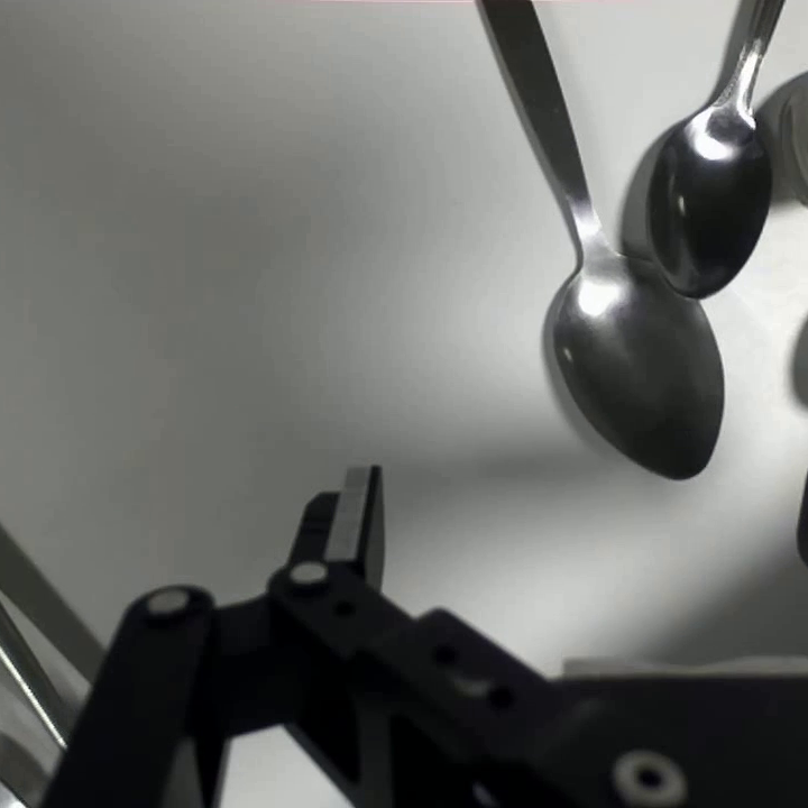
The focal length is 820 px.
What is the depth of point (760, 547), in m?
0.219
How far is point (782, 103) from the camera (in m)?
0.197
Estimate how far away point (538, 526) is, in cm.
22.1
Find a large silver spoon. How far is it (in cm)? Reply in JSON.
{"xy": [710, 181], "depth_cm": 19.0}
